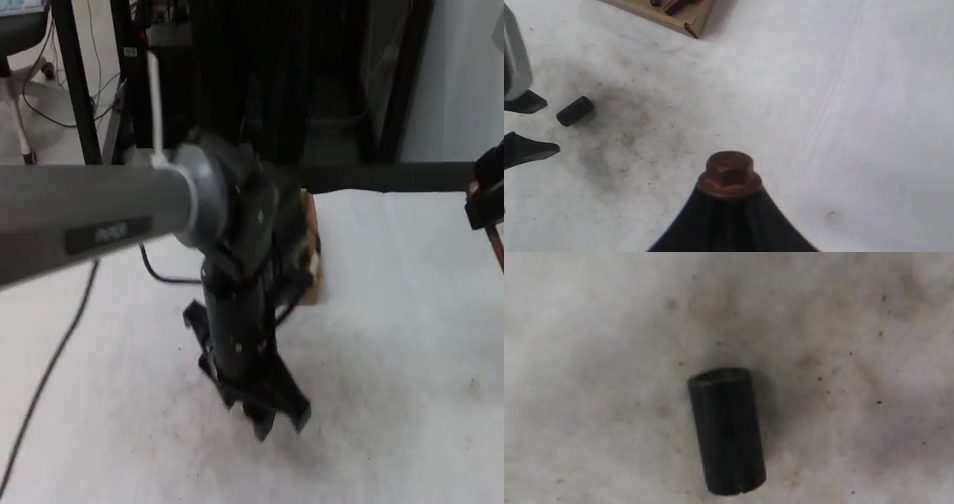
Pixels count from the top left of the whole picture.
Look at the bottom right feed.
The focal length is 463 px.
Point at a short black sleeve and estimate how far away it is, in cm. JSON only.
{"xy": [727, 430], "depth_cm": 12.6}
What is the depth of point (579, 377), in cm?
13.4
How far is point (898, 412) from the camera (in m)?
0.144
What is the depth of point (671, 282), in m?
0.130
